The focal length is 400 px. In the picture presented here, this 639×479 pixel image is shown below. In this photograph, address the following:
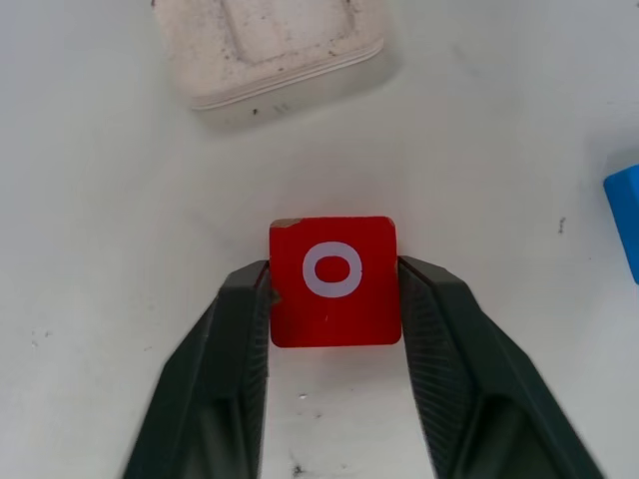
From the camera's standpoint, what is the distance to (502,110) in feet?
0.35

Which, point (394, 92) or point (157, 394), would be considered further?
point (394, 92)

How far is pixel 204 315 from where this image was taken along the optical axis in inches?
2.93

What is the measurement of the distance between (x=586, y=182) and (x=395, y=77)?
6.0cm

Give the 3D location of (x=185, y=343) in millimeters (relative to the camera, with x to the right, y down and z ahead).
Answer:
(-23, 18, 69)

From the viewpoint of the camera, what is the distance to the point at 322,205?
0.348 ft

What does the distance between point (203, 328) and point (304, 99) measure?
0.07m

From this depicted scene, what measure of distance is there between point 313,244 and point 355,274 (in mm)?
13

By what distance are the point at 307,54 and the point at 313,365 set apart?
0.260 feet

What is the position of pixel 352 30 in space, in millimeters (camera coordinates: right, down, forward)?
(10, -54, 101)

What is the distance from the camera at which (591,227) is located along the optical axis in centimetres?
10.7

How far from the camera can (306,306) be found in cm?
9.4

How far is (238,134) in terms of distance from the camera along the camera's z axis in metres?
0.10

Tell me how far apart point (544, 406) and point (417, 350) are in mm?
28

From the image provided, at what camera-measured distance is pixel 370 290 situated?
0.309 ft

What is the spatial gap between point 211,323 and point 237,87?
0.200 ft

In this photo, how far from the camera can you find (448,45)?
107 mm

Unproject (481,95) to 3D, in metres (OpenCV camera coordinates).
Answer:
(0.046, -0.040, 0.108)

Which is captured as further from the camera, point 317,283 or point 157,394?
point 317,283

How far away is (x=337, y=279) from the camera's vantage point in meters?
0.09
